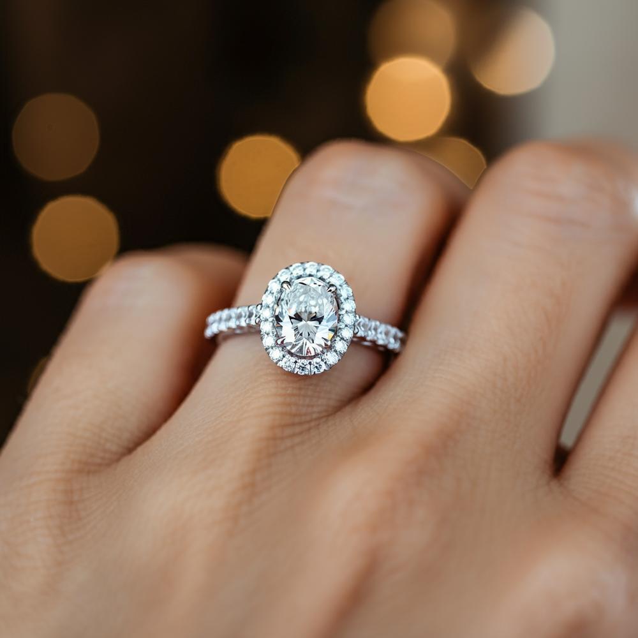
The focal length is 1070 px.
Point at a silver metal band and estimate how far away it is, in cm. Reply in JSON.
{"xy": [254, 319], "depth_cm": 10.7}
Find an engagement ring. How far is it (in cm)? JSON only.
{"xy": [305, 321], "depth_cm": 10.6}
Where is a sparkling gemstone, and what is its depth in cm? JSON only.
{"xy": [306, 317], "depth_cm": 10.6}
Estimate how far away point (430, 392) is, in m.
0.103
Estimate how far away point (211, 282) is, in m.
0.122
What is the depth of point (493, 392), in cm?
10.4
